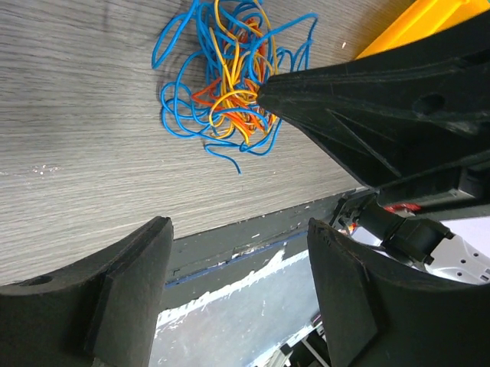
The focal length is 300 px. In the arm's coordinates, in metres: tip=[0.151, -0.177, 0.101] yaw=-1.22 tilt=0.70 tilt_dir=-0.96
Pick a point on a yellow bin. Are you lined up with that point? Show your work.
Yellow bin: pixel (427, 17)
Going straight down, the gripper lands at: (155, 144)
Error right in the image ≈ 0.246 m
Error up in the image ≈ 0.055 m
Image right, in the arm's axes = (cos(yaw), sin(yaw)) = (cos(-1.22), sin(-1.22)) = (0.344, -0.939)
Image up, in the arm's axes = (-sin(yaw), cos(yaw)) = (0.939, 0.344)
Move = error right × image right + error up × image up = 0.246 × (0.344, -0.939) + 0.055 × (0.939, 0.344) = (0.136, -0.212) m
New position = tip + move = (0.151, -0.177) + (0.136, -0.212) = (0.287, -0.389) m
Length of the move = √(0.136² + (-0.212)²) = 0.252 m
Lined up (within 0.02 m)? 0.252 ≥ 0.02, so no
